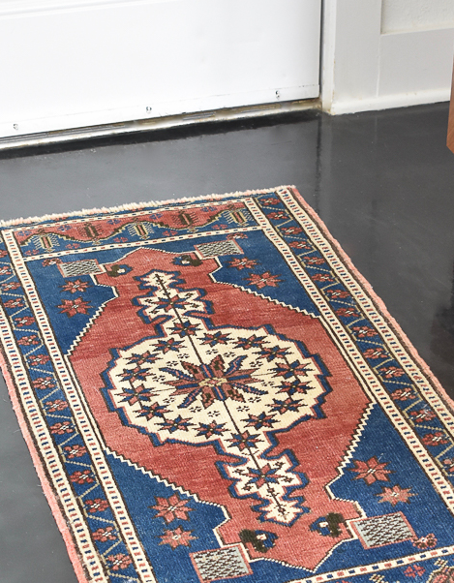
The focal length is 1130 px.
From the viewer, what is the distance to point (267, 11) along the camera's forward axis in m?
2.83

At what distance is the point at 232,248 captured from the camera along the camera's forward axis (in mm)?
2411

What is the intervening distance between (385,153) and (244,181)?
1.22 ft

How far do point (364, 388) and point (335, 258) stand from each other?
0.44 m

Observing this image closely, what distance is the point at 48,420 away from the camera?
76.2 inches

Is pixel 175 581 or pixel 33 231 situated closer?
pixel 175 581

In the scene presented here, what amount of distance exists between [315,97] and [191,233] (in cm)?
72

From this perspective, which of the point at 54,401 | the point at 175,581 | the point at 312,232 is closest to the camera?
the point at 175,581

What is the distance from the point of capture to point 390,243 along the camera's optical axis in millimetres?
2418

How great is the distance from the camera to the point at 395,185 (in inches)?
104

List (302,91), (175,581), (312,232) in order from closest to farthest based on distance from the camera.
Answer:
(175,581) → (312,232) → (302,91)

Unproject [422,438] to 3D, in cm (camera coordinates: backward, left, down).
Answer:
(-188, -33, 25)

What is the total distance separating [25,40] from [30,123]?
20cm

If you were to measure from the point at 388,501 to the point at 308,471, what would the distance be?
5.7 inches

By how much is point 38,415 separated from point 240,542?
1.52ft

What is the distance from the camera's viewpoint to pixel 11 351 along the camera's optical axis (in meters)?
2.11

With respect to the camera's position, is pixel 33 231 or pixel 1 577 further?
pixel 33 231

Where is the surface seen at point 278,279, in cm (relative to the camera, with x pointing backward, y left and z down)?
(-231, -10, -2)

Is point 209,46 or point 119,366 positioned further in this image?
point 209,46

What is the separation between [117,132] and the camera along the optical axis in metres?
2.85

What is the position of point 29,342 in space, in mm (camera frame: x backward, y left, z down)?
(-2132, 370, 96)

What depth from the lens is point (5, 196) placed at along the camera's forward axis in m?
2.61

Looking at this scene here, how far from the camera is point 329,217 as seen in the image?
8.25 ft
